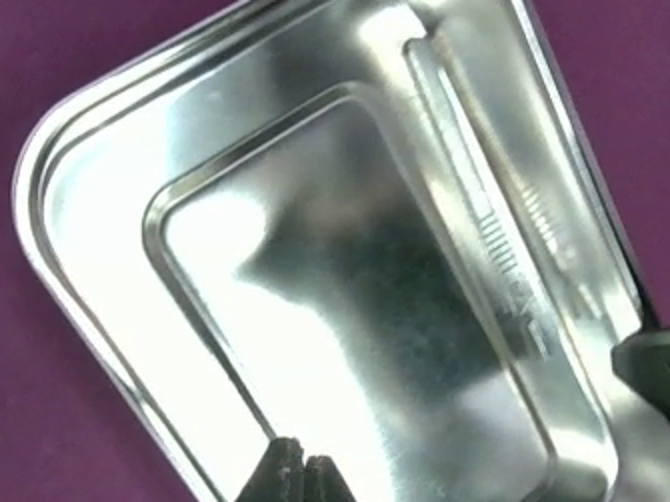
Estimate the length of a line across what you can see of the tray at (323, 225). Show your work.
True size: about 15.9 cm
Edges: (167, 452), (609, 210)
Size in pixels = sqrt((609 - 167)^2 + (452 - 210)^2) = 504 px
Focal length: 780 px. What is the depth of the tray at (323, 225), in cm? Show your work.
Depth = focal length * true size / size in pixels = 780 * 15.9 / 504 = 24.6 cm
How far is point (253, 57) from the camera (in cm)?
23.8
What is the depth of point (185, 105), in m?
0.234
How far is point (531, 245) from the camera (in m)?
0.277
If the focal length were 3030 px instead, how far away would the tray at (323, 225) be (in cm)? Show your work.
Depth = focal length * true size / size in pixels = 3030 * 15.9 / 504 = 95.6 cm
